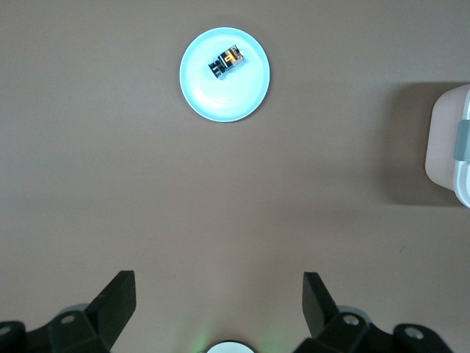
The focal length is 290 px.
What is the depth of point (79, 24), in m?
0.60
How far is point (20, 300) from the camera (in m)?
0.73
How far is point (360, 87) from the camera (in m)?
0.58
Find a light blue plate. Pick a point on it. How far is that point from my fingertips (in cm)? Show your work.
Where the fingertips would meet: at (219, 287), depth ~ 16.4 cm
Light blue plate: at (228, 99), depth ~ 59.9 cm
Ahead = object depth - fingertip depth = 59.9 - 16.4 = 43.5 cm
Right of the fingertips ~ -0.9 cm
Down from the fingertips ~ -23.0 cm
Distance = sqrt(ahead**2 + right**2 + down**2) = sqrt(43.5**2 + (-0.9)**2 + (-23.0)**2) = 49.2 cm
